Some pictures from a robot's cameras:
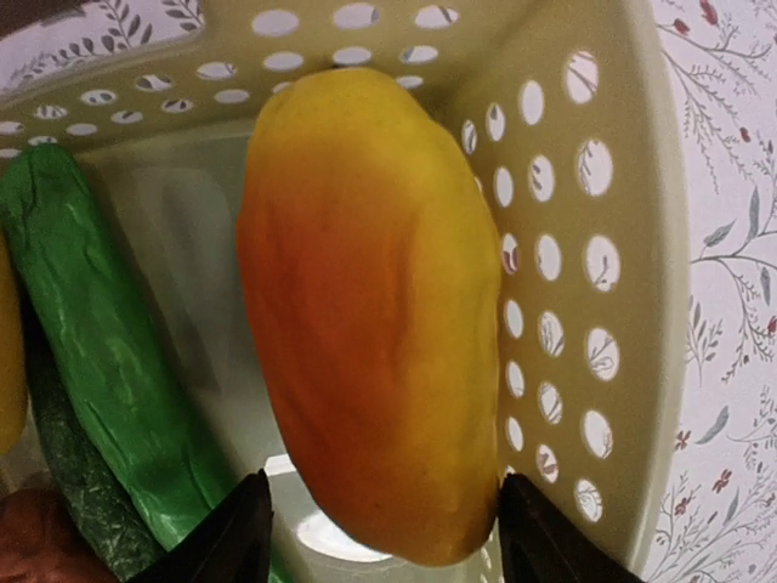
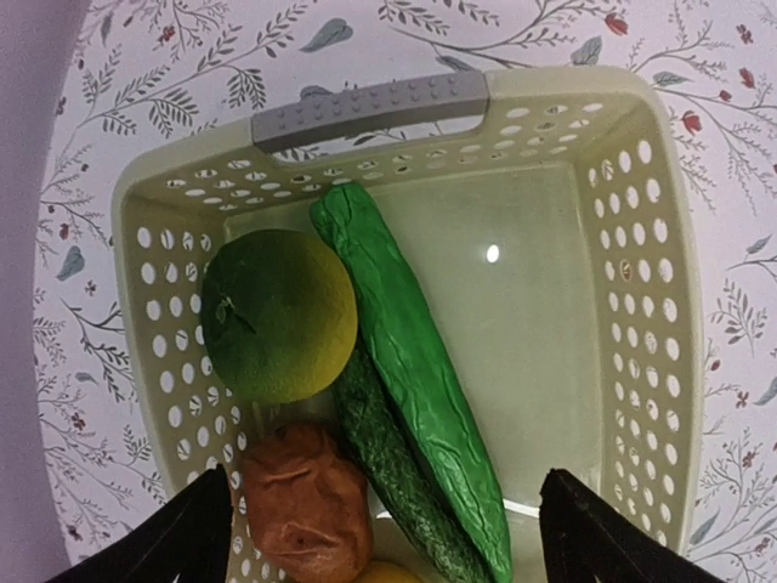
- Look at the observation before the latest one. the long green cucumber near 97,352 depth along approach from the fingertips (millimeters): 11
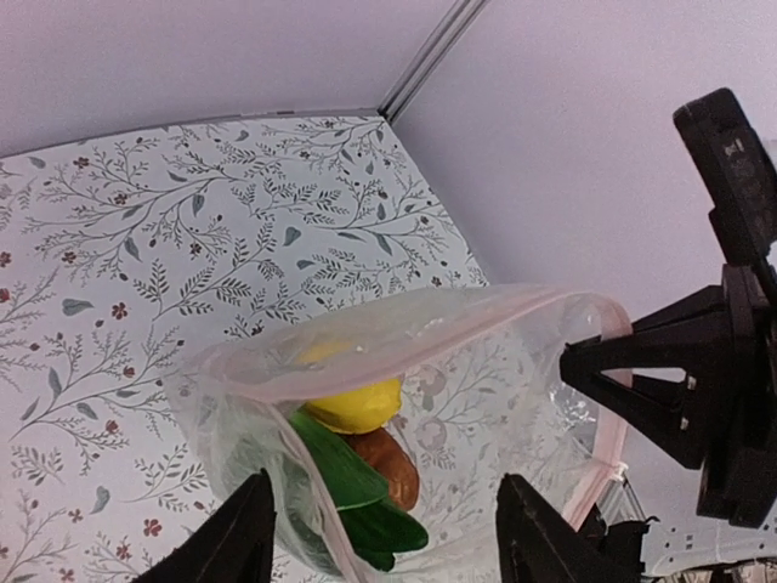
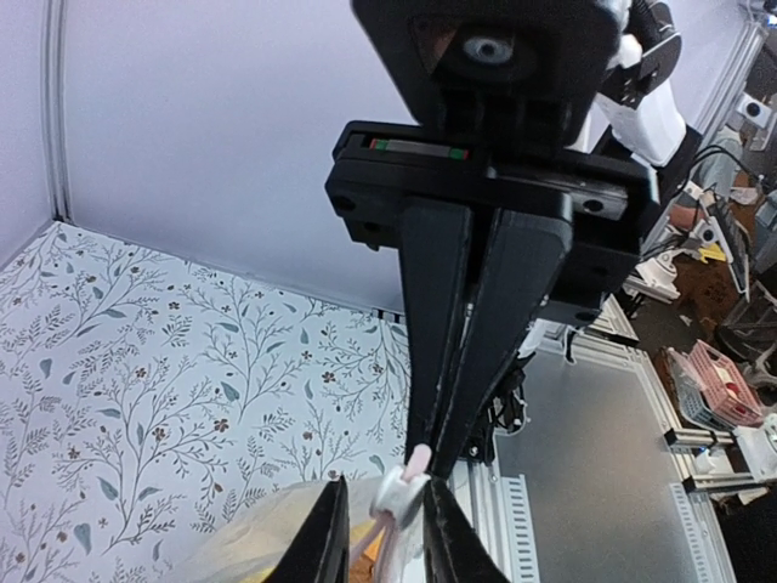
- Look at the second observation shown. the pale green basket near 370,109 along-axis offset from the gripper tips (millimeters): 73
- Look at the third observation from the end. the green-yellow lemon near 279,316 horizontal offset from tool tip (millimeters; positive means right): -37
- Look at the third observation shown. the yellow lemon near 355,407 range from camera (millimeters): 259
